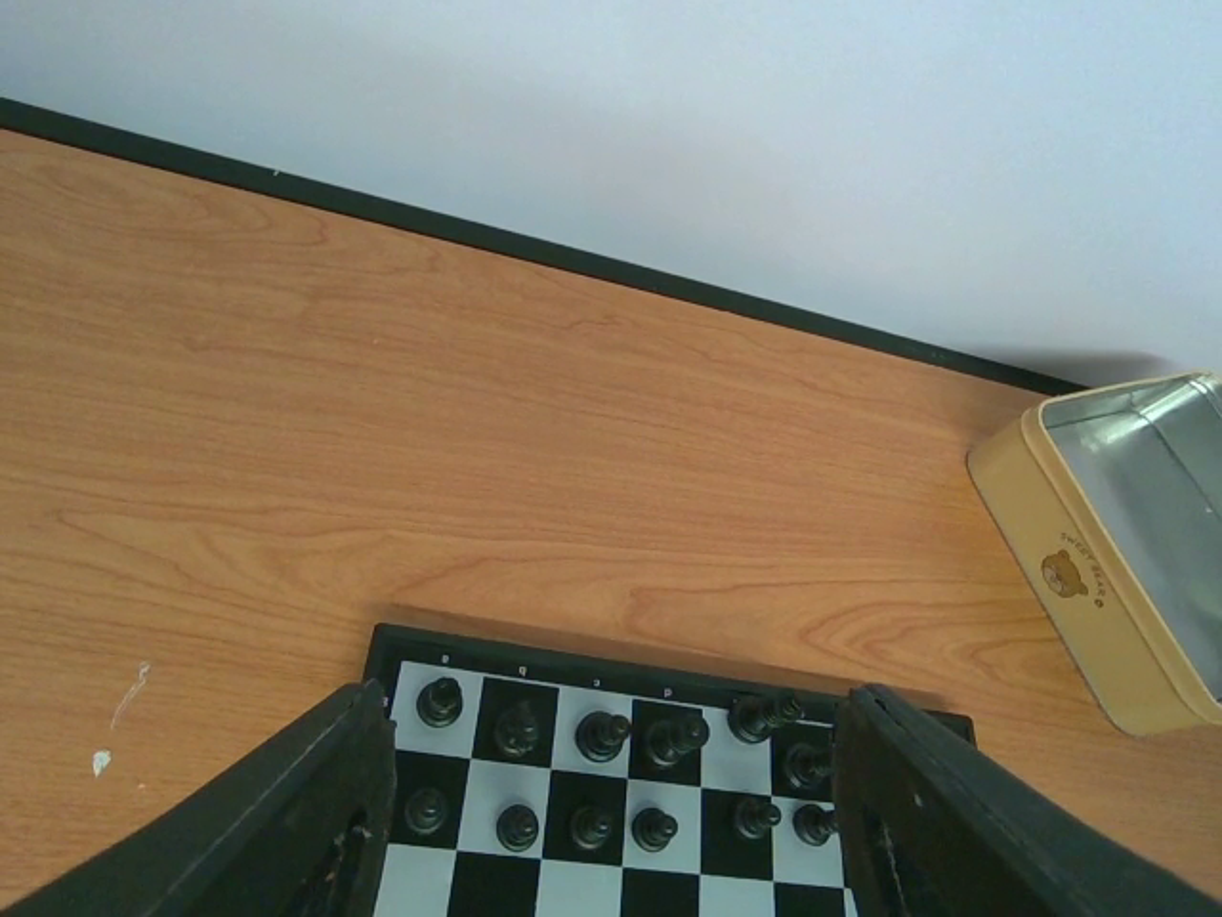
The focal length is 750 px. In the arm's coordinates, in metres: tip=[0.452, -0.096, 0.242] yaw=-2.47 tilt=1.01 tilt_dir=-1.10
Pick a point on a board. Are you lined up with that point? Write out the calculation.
Board: at (451, 870)
Going straight down, the gripper lands at: (439, 848)
Offset right in the picture ≈ 0.006 m
Offset up in the picture ≈ -0.007 m
Picture right, in the arm's axes = (cos(yaw), sin(yaw)) = (cos(-2.47), sin(-2.47)) = (-0.783, -0.622)
Picture up, in the arm's axes = (-sin(yaw), cos(yaw)) = (0.622, -0.783)
Move = offset right × picture right + offset up × picture up = 0.006 × (-0.783, -0.622) + (-0.007) × (0.622, -0.783) = (-0.009, 0.002) m
Target = tip + move = (0.452, -0.096) + (-0.009, 0.002) = (0.443, -0.094) m
Distance to move = √((-0.009)² + 0.002²) = 0.009 m
Lined up (within 0.02 m)? 0.009 < 0.02, so yes
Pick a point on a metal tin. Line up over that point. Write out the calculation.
Metal tin: at (1089, 543)
Going straight down, the gripper lands at: (439, 848)
Offset right in the picture ≈ 0.319 m
Offset up in the picture ≈ 0.149 m
Picture right, in the arm's axes = (cos(yaw), sin(yaw)) = (cos(-2.47), sin(-2.47)) = (-0.783, -0.622)
Picture up, in the arm's axes = (-sin(yaw), cos(yaw)) = (0.622, -0.783)
Move = offset right × picture right + offset up × picture up = 0.319 × (-0.783, -0.622) + 0.149 × (0.622, -0.783) = (-0.157, -0.315) m
Target = tip + move = (0.452, -0.096) + (-0.157, -0.315) = (0.295, -0.411) m
Distance to move = √((-0.157)² + (-0.315)²) = 0.352 m
Lined up before the move (within 0.02 m)? 0.352 ≥ 0.02, so no
